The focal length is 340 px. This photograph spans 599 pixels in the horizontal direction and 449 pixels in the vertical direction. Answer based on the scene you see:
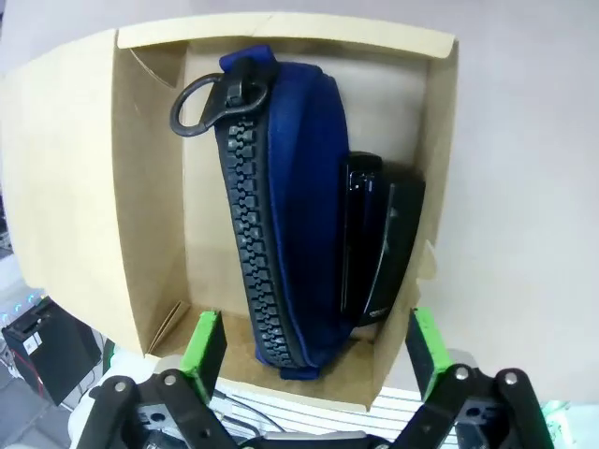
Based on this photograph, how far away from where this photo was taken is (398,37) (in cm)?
12.8

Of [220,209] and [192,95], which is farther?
[220,209]

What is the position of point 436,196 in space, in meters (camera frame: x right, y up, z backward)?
(0.071, 0.018, -0.166)

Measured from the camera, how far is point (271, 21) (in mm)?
135

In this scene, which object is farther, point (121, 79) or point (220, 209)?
point (220, 209)

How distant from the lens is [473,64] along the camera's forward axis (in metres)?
0.20

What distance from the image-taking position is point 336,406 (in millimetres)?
219

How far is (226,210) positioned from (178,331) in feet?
0.37

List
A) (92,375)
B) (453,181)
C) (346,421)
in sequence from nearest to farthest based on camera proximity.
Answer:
(453,181) < (346,421) < (92,375)

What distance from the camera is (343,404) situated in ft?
0.71

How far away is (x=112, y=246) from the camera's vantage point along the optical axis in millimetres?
207

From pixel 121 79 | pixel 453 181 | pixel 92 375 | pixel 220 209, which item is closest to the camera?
pixel 121 79

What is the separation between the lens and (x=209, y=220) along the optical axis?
27.8 centimetres

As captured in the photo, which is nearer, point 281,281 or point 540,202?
point 281,281

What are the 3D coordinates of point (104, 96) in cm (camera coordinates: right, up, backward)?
(-11.8, 8.1, -16.8)

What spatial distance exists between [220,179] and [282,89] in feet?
0.40

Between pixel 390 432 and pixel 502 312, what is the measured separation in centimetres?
39.6

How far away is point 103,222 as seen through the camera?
203 mm

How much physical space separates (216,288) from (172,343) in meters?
0.07

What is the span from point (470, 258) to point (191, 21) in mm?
252

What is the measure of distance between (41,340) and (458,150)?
1971mm

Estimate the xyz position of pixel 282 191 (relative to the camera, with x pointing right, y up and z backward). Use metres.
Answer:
(-0.009, 0.020, -0.167)

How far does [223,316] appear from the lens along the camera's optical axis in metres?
0.31
